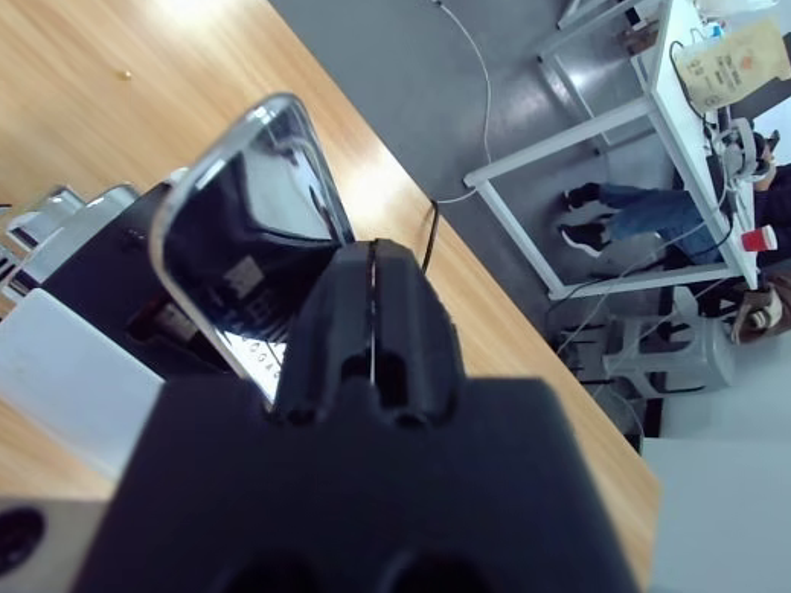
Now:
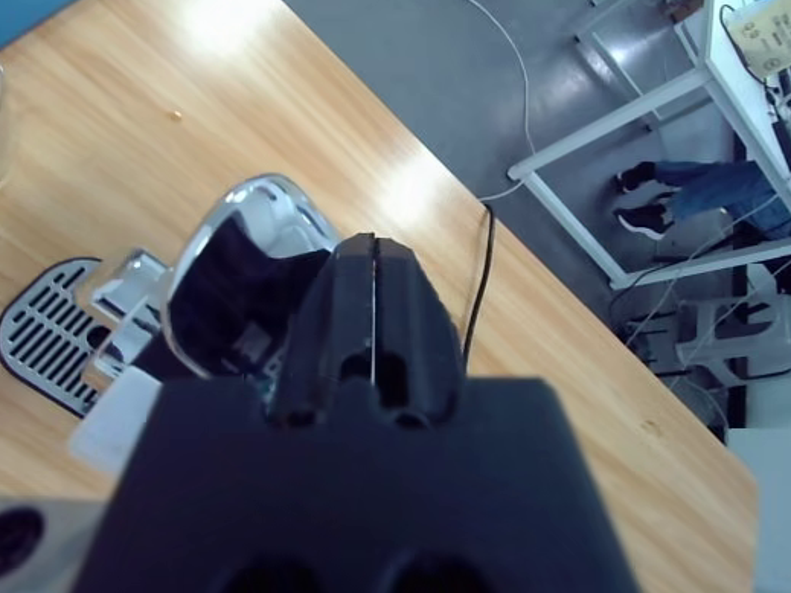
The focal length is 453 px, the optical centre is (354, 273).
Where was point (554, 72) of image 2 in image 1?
[515, 88]
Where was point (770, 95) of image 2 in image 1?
[707, 130]
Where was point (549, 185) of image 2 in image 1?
[501, 195]
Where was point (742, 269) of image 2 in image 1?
[669, 290]
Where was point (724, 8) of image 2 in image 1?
[674, 44]
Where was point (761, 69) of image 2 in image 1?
[701, 104]
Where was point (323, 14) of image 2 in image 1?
[296, 0]
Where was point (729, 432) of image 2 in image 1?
[644, 440]
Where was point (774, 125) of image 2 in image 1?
[708, 158]
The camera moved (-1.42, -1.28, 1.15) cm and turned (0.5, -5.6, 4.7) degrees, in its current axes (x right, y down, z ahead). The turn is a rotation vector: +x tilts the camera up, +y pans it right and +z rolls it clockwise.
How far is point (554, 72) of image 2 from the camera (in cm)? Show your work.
In image 1: (515, 88)
Lens distortion: small
Without the rotation = (515, 88) rotated by (-0.5, 5.6, -4.7) degrees = (550, 71)
Parallax in x = 550 - 554 = -4 px, too small to triangulate
Estimated depth ~ 223.7 cm
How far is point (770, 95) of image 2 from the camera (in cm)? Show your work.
In image 1: (707, 130)
Lens distortion: too large to triangulate
Estimated depth ~ 140.7 cm
